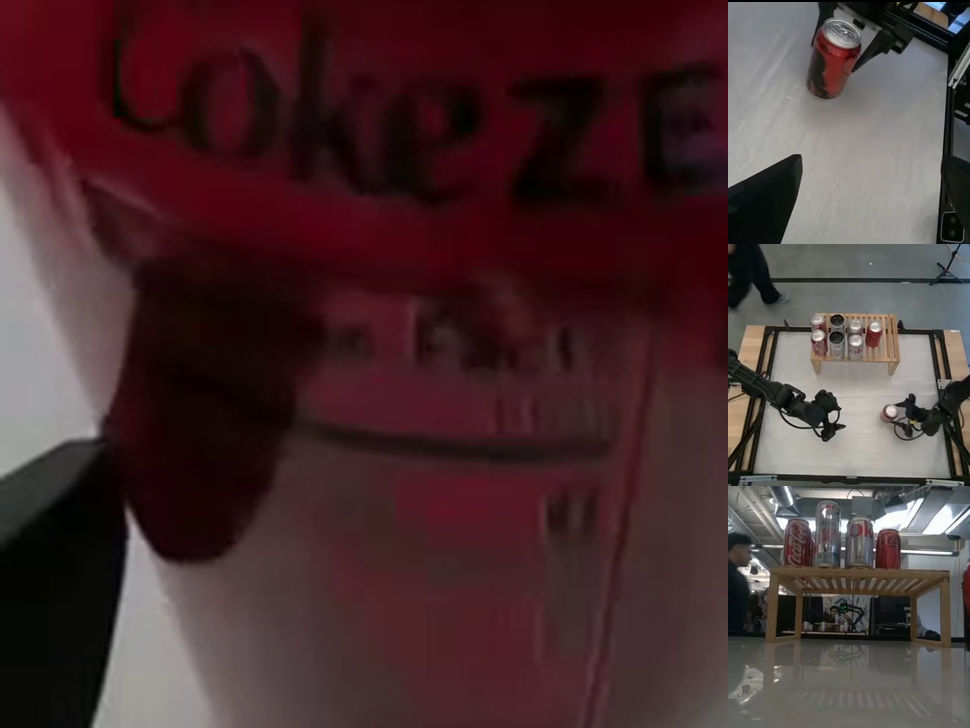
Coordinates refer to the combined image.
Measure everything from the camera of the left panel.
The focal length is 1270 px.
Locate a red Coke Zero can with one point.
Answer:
[506,272]

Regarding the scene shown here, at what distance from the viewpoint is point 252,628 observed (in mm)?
113

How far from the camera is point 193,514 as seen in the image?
103 millimetres

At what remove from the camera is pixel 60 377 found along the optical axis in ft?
0.674

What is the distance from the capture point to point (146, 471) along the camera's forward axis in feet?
0.335
